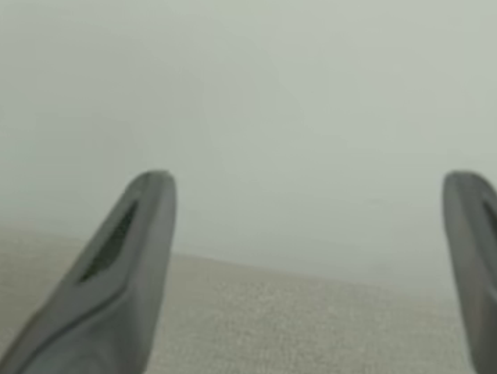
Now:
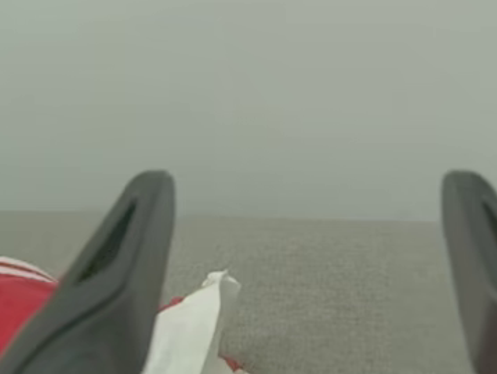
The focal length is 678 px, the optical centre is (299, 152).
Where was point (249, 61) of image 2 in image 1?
[238, 87]
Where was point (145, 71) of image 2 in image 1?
[124, 82]
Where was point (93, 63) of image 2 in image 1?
[69, 65]
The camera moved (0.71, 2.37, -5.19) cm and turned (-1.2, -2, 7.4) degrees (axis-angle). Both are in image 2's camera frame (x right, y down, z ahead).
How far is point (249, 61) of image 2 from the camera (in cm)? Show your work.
Same point in image 1: (238, 87)
Lens distortion: small
Without the rotation = (238, 87) rotated by (1.2, 2, -7.4) degrees = (253, 80)
Disparity in y = 80 - 61 = 19 px
Pixels from centre = 80 - 152 = -72 px
Depth = (focal length * move down - pixels from centre * move ahead) / disparity = (678 * 2.37 - (-72) * (-5.19)) / 19 = (1606.86 - 373.68) / 19 = 1233.18 / 19 = 64.9 cm
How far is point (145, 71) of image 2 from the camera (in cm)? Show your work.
Same point in image 1: (124, 82)
Lens distortion: small
Without the rotation = (124, 82) rotated by (1.2, 2, -7.4) degrees = (140, 90)
Disparity in y = 90 - 71 = 19 px
Pixels from centre = 90 - 152 = -62 px
Depth = (focal length * move down - pixels from centre * move ahead) / disparity = (678 * 2.37 - (-62) * (-5.19)) / 19 = (1606.86 - 321.78) / 19 = 1285.08 / 19 = 67.6 cm
